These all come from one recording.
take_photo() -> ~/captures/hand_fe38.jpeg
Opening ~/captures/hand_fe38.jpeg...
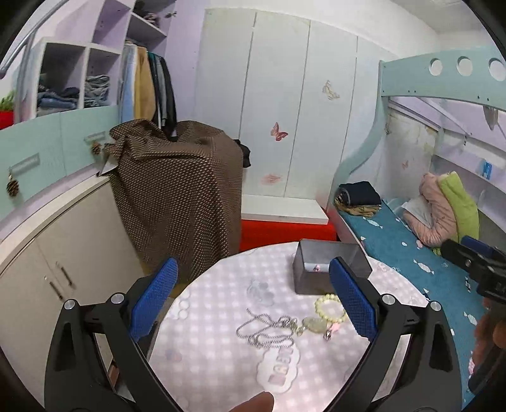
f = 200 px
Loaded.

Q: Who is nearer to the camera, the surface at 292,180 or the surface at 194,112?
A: Pretty sure it's the surface at 194,112.
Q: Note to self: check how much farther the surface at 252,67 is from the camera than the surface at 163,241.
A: My estimate is 317 millimeters.
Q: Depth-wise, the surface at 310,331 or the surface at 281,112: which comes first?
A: Going with the surface at 310,331.
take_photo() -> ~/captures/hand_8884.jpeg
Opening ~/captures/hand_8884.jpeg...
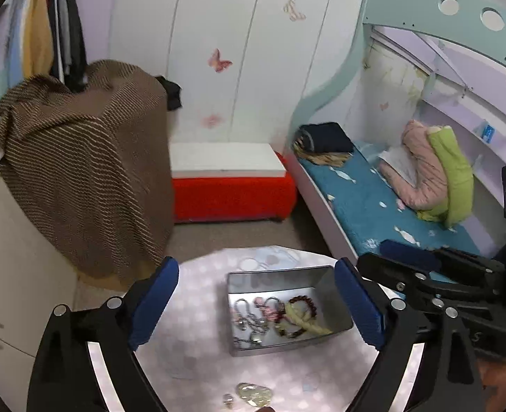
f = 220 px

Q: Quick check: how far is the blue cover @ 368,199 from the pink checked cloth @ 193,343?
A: Close to 1069 millimeters.
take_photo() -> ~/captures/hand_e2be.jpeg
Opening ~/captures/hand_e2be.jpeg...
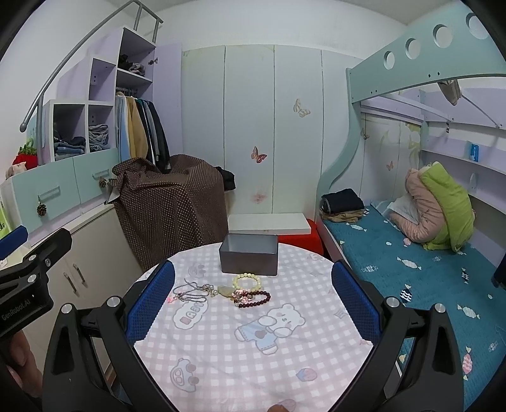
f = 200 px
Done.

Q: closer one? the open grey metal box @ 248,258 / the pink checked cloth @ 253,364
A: The pink checked cloth is in front.
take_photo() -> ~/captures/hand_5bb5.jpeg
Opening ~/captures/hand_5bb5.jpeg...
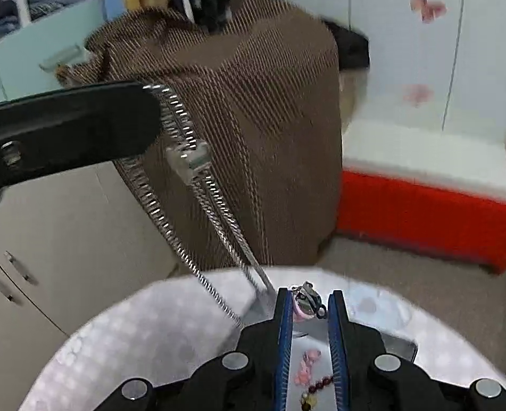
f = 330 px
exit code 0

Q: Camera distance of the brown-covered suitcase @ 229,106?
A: Maybe 585 millimeters.
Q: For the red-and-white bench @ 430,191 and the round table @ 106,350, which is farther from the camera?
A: Looks like the red-and-white bench.
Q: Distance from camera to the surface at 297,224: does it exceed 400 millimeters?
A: yes
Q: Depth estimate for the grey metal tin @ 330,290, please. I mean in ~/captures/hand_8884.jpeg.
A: 267 millimeters, roughly.
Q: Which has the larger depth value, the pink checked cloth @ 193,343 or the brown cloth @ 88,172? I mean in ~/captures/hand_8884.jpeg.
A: The brown cloth is further away.
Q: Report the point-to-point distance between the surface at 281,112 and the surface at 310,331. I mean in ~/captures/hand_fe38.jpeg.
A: I get 1312 millimeters.
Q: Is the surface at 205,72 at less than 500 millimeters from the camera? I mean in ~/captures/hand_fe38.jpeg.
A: no
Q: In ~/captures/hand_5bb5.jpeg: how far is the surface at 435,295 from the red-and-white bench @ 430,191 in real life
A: 389 millimeters
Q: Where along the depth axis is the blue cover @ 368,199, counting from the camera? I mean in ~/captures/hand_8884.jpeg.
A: Roughly 1020 millimeters.
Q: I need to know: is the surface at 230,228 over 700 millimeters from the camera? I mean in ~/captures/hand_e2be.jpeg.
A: yes
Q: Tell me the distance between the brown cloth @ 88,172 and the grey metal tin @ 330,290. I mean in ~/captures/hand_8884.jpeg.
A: About 551 millimeters apart.
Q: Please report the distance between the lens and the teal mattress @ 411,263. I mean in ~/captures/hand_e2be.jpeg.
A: Maybe 804 millimeters.
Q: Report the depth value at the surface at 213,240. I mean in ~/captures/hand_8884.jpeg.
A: Somewhere near 1207 millimeters.
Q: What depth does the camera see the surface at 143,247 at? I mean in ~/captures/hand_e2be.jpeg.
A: Roughly 996 millimeters.
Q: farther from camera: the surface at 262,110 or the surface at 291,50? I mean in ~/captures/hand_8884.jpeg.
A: The surface at 262,110 sits farther back.
